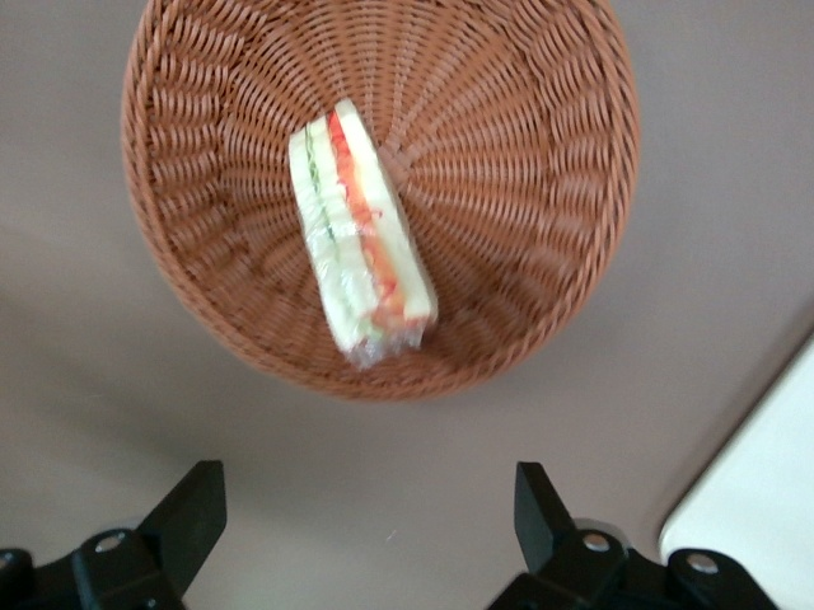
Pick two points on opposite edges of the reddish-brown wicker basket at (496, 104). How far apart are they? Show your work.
True span ≈ 28.8 cm
Opposite edges: (132, 199), (630, 199)
Apparent span = 630 − 132 = 498 px
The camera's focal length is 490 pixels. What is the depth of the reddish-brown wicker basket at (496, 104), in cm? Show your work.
Depth = focal length × true span ÷ apparent span = 490 × 28.8 ÷ 498 = 28.3 cm
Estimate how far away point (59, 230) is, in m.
0.358
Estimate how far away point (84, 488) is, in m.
0.435
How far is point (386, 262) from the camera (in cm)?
23.8
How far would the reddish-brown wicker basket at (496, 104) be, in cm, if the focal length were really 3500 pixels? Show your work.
Depth = focal length × true span ÷ apparent span = 3500 × 28.8 ÷ 498 = 202.4 cm
